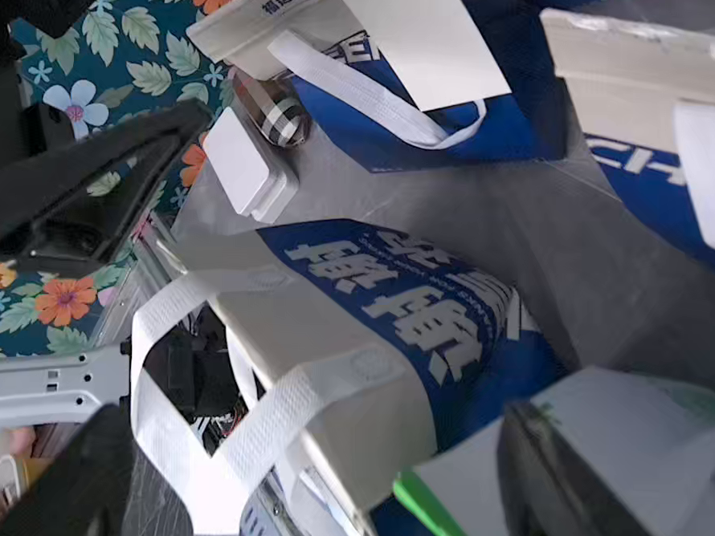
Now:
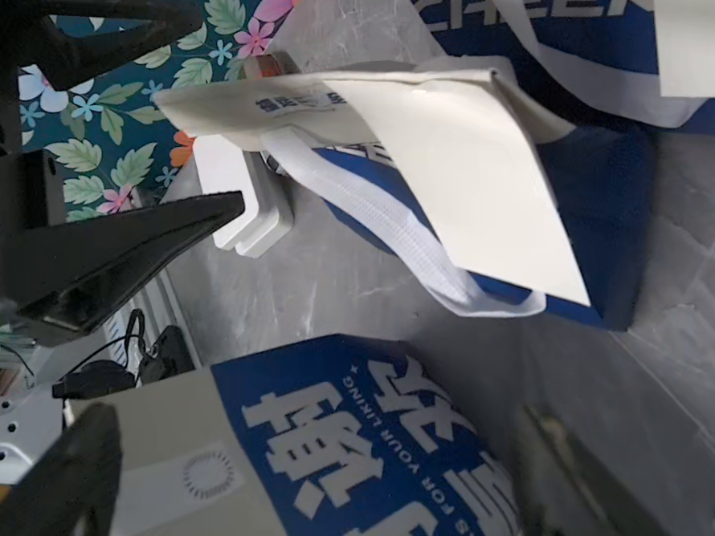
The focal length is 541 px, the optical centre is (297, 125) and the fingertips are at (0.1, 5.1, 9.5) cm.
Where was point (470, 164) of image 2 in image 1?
out of view
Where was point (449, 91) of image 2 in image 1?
out of view
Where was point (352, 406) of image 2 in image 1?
[368, 251]
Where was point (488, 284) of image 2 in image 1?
[446, 118]
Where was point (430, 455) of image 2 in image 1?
[433, 269]
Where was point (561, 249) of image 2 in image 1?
[487, 61]
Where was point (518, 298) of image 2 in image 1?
[468, 120]
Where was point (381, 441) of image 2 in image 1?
[394, 264]
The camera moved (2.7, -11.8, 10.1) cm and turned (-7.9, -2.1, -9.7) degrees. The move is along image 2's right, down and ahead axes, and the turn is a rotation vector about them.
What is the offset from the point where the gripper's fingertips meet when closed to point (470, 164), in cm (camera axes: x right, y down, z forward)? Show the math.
Same point in image 1: out of view, so can't triangulate
Depth ≈ 20.9 cm
Right of the camera = (x - centre x) × depth / focal length = (470 - 297) × 20.9 / 541 = 6.7 cm
Down from the camera = (y - centre y) × depth / focal length = (164 - 125) × 20.9 / 541 = 1.5 cm
Offset = (right, down, depth) - fingertips = (6.7, 1.5, 20.9) - (0.1, 5.1, 9.5) = (6.6, -3.6, 11.4) cm
Between the fingers? no
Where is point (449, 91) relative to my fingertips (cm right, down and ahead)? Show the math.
Same point in image 1: out of view, so can't triangulate
Depth ≈ 18.2 cm
Right of the camera = (x - centre x) × depth / focal length = (449 - 297) × 18.2 / 541 = 5.1 cm
Down from the camera = (y - centre y) × depth / focal length = (91 - 125) × 18.2 / 541 = -1.1 cm
Offset = (right, down, depth) - fingertips = (5.1, -1.1, 18.2) - (0.1, 5.1, 9.5) = (5.0, -6.2, 8.7) cm
Between the fingers? no
